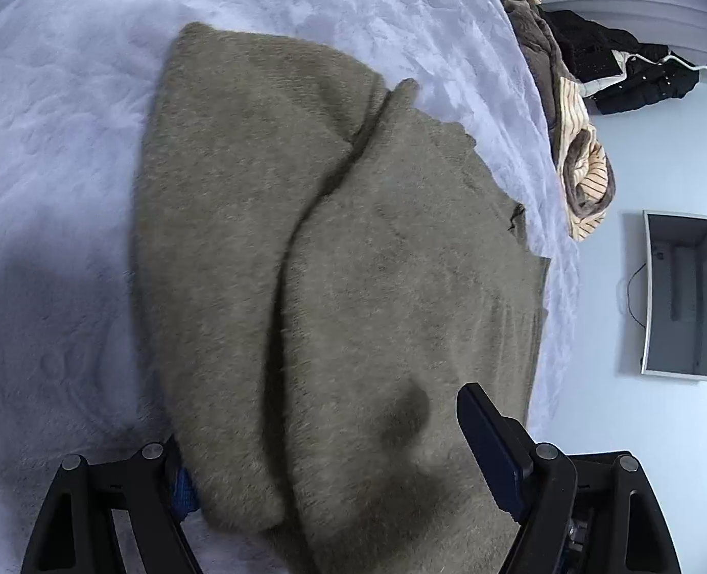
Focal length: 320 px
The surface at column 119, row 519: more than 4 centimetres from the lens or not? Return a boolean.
true
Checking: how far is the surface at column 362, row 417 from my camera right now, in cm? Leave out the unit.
11.9
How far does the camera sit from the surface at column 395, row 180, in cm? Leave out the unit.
14.8
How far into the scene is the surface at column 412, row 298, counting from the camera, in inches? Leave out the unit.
6.2
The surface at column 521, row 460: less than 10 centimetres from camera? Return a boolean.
true
